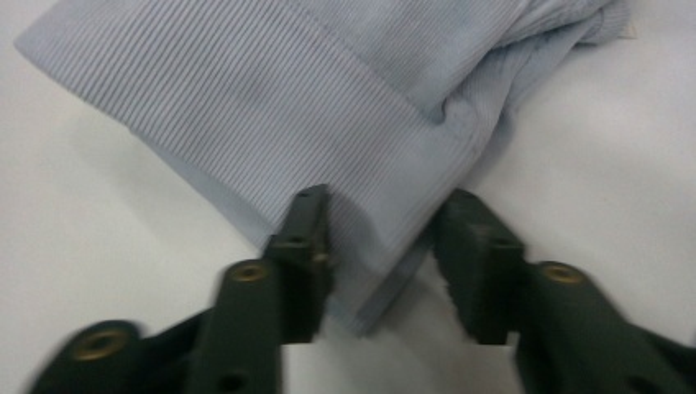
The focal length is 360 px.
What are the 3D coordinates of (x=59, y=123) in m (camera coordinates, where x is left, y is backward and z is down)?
(0.135, -0.167, -0.035)

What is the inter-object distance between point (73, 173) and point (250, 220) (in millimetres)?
92

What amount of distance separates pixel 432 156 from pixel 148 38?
0.269 feet

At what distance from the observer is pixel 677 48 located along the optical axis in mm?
134

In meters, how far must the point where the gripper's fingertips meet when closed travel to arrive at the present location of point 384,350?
0.040

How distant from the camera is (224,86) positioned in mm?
100

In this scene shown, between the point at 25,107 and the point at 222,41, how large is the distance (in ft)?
0.477

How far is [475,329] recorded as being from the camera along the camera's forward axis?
3.01 inches

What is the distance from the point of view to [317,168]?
0.102 m

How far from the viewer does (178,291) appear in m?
0.130

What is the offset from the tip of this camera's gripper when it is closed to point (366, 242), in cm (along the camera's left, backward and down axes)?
(0.4, 1.6, 0.4)

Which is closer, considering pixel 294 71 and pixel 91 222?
pixel 294 71

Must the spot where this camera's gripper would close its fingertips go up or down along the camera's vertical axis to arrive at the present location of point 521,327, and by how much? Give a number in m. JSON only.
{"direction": "down", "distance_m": 0.018}

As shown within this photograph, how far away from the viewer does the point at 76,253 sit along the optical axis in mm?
142

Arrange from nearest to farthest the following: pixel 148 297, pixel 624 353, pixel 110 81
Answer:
pixel 624 353 < pixel 110 81 < pixel 148 297

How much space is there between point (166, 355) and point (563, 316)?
0.067 meters

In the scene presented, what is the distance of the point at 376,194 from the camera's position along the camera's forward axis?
100mm

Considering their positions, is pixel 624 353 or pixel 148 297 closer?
pixel 624 353

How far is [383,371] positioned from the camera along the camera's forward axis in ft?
0.364

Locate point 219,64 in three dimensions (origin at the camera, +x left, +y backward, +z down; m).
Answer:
(0.035, -0.098, -0.037)

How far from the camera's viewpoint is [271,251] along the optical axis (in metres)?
0.074

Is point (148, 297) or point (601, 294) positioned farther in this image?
point (148, 297)

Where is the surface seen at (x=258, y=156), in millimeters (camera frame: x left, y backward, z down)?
(26, -105, -12)

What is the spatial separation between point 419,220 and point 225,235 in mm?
77

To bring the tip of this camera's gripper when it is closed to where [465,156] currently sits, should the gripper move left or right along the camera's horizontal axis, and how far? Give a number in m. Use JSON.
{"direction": "right", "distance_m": 0.023}

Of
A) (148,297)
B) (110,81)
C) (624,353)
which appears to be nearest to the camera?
(624,353)

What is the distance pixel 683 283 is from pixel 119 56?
174 millimetres
